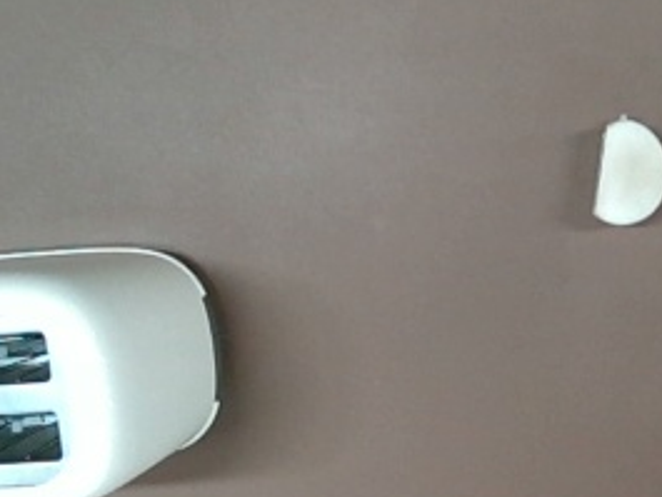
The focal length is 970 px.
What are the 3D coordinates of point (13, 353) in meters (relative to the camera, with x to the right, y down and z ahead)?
(-0.165, 0.058, 0.553)

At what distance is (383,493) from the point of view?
25.63 inches

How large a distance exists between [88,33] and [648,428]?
0.443m

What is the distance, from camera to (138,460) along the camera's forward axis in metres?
0.560

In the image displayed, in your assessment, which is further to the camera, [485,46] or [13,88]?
[13,88]

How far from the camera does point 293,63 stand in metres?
0.646

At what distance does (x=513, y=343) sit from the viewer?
626 mm

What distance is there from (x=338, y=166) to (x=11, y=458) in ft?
0.849

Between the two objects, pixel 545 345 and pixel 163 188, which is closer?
pixel 545 345

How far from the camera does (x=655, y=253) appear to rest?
0.601m

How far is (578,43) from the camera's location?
60.5cm

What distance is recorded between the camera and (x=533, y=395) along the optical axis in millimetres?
625

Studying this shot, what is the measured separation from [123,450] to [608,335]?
11.89 inches

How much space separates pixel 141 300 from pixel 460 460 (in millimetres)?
229

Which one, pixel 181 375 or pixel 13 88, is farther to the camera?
pixel 13 88

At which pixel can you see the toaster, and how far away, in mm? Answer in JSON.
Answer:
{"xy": [128, 380], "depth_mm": 534}

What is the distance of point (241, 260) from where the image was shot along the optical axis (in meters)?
0.662

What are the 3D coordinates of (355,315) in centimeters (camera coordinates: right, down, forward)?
(1.8, 4.5, 64.7)
